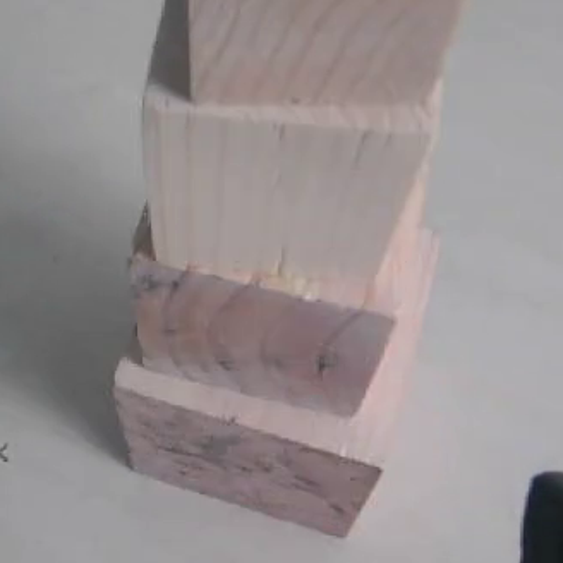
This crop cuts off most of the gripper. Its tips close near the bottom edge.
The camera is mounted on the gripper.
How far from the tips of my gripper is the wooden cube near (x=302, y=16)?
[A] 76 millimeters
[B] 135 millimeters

A

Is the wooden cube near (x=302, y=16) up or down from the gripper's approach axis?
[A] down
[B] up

B

